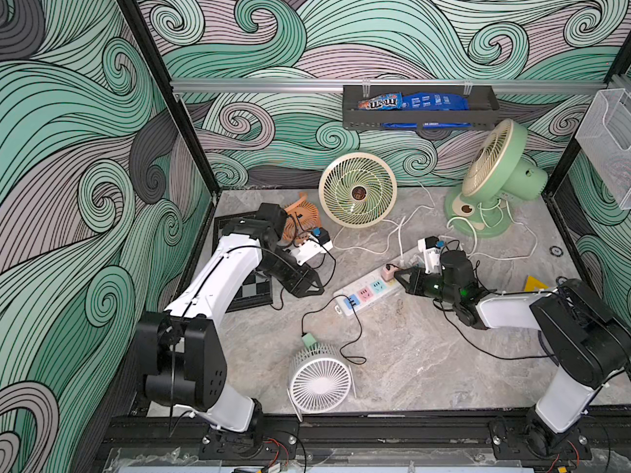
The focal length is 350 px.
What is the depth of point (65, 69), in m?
0.66
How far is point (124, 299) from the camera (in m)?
0.82
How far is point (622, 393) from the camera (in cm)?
81.0
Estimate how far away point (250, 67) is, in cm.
96.1
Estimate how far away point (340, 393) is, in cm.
75.0
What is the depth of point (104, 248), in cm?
75.6
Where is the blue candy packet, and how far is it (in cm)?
(412, 102), 94.3 cm
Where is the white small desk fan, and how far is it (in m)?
(321, 382), 0.734 m
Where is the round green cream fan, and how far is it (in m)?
(356, 189), 1.034 m
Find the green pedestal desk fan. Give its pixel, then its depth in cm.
(500, 170), 87.1 cm
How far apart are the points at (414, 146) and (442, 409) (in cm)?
75.6
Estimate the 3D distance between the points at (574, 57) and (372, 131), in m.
0.57
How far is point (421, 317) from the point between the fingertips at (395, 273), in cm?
13.7
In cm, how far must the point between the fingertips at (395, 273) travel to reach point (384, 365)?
22.5
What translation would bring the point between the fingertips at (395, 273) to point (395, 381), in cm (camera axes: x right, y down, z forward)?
-0.6, 23.7, -9.2
